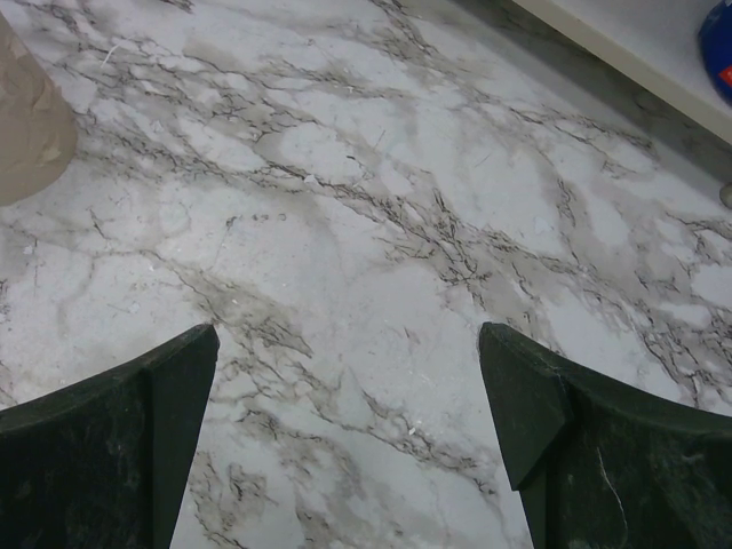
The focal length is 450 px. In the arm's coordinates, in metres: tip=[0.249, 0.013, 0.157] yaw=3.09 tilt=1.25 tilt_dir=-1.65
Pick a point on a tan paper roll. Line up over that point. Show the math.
Tan paper roll: at (37, 119)
Spot straight below the gripper: (331, 388)
Gap right in the picture ≈ -0.189 m
Gap up in the picture ≈ 0.155 m
Picture right, in the arm's axes = (cos(yaw), sin(yaw)) = (cos(3.09), sin(3.09)) = (-0.999, 0.052)
Picture up, in the arm's axes = (-sin(yaw), cos(yaw)) = (-0.052, -0.999)
Move = gap right × picture right + gap up × picture up = -0.189 × (-0.999, 0.052) + 0.155 × (-0.052, -0.999) = (0.181, -0.165) m
Goal = tip + move = (0.249, 0.013) + (0.181, -0.165) = (0.430, -0.152) m
Length of the move = √(0.181² + (-0.165)²) = 0.245 m
Lined up already (within 0.02 m)? 0.245 ≥ 0.02, so no
